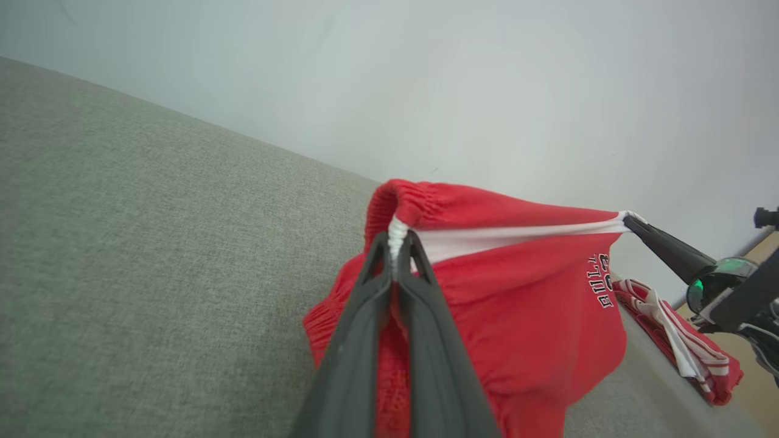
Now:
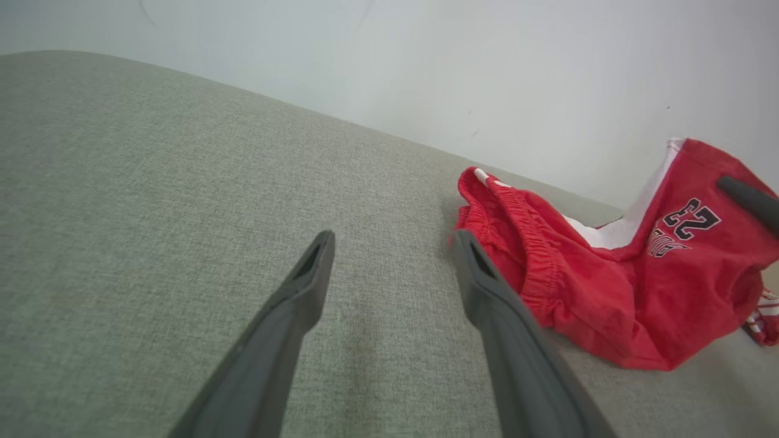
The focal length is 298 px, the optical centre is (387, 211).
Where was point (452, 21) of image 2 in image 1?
[415, 55]
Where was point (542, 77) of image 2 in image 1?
[501, 119]
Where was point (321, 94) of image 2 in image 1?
[270, 117]
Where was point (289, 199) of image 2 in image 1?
[196, 274]
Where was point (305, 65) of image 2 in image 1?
[253, 84]
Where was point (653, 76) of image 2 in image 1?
[602, 125]
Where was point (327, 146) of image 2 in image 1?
[263, 190]
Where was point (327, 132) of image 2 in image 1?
[265, 171]
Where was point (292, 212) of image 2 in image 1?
[196, 295]
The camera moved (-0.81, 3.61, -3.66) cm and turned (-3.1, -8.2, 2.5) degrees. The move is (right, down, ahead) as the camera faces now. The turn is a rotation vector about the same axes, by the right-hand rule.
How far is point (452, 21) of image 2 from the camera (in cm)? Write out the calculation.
Match in image 1: (415, 55)
Lens distortion: small
Without the rotation = (415, 55) rotated by (3.1, 8.2, -2.5) degrees = (453, 28)
Shift in y = 28 − 21 = 7 px, too small to triangulate
Depth ≈ 46.9 cm
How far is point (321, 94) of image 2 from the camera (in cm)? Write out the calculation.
Match in image 1: (270, 117)
Lens distortion: small
Without the rotation = (270, 117) rotated by (3.1, 8.2, -2.5) degrees = (311, 108)
Shift in y = 108 − 94 = 14 px
Pixels from centre = 108 − 211 = -103 px
Depth = (focal length × move down − pixels from centre × move ahead) / shift = (298 × 3.61 − (-103) × (-3.66)) / 14 = (1075.78 − 376.98) / 14 = 698.8 / 14 = 49.9 cm
